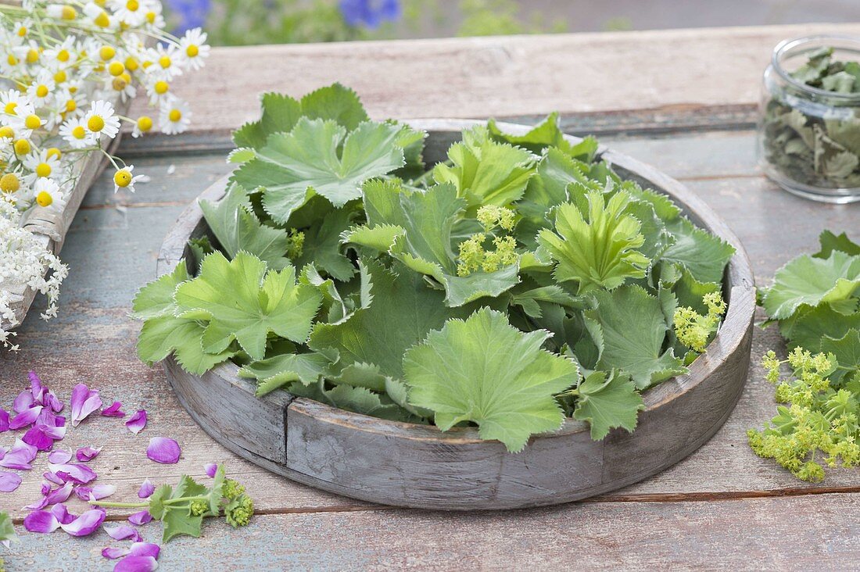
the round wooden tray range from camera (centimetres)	83
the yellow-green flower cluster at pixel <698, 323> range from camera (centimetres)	89
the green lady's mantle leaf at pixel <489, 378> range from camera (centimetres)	84
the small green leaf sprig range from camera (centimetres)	85
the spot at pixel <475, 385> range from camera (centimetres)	84
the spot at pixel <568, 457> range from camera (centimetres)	84
